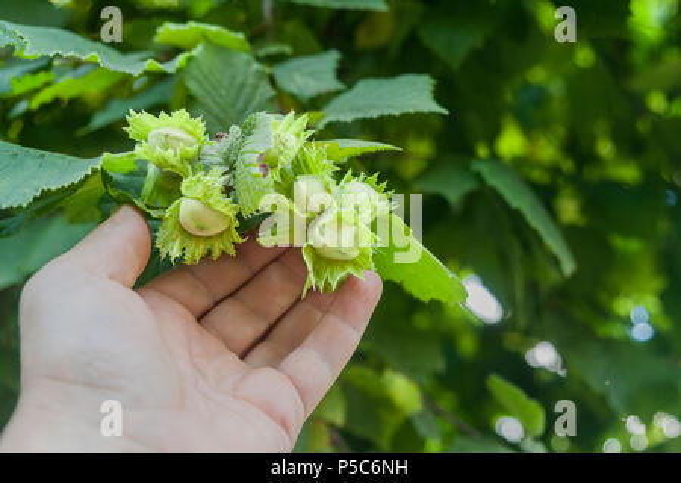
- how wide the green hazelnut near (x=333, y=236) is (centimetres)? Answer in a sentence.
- The width across the green hazelnut near (x=333, y=236) works out to 1.9 cm.
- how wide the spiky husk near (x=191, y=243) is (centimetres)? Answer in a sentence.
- The width across the spiky husk near (x=191, y=243) works out to 3.0 cm.
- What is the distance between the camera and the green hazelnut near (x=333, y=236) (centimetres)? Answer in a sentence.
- From the viewpoint of this photo, the green hazelnut near (x=333, y=236) is 34.4 cm away.
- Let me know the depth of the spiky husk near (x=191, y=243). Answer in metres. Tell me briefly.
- The depth of the spiky husk near (x=191, y=243) is 0.367 m.
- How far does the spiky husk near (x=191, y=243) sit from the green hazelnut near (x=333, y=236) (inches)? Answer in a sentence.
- A string stretched from the green hazelnut near (x=333, y=236) to the spiky husk near (x=191, y=243) would measure 2.3 in.
